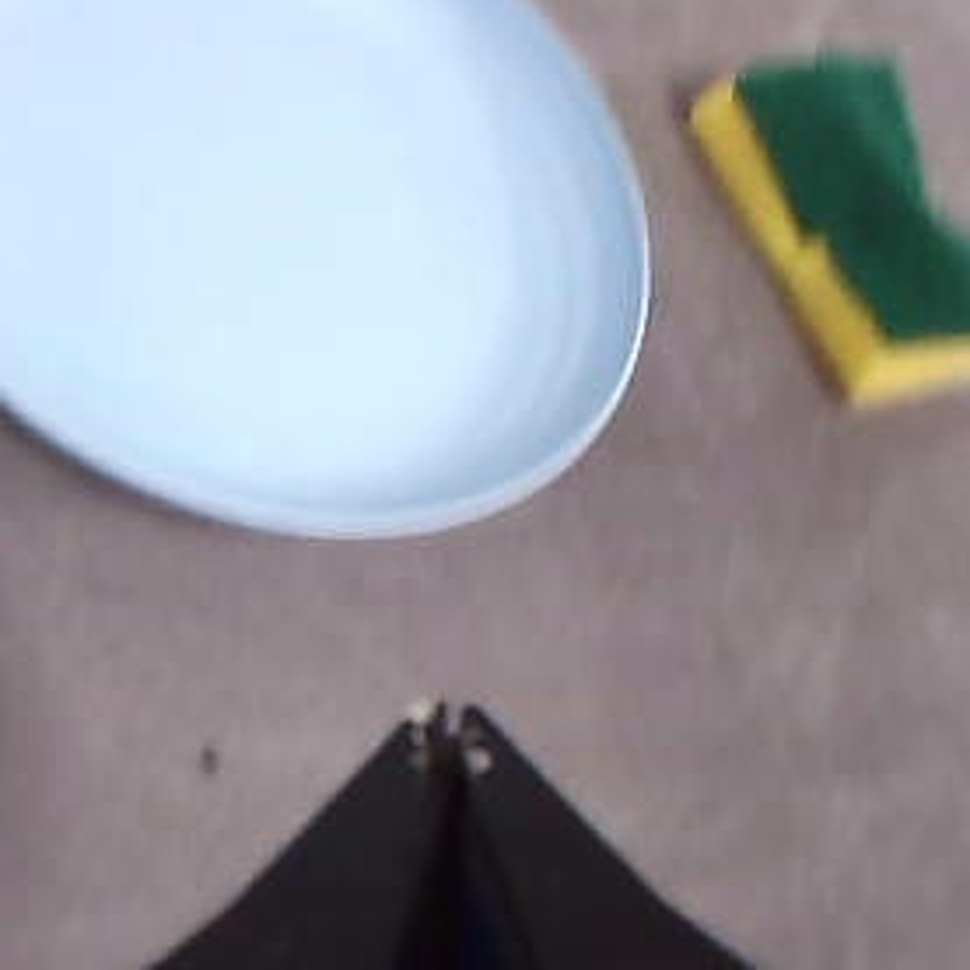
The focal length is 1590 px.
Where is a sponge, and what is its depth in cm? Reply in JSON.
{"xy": [915, 313], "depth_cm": 43.3}
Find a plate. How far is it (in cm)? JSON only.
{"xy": [222, 155], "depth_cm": 39.0}
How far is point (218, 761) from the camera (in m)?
0.32
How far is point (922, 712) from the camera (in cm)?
41.4
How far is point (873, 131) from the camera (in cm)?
44.5
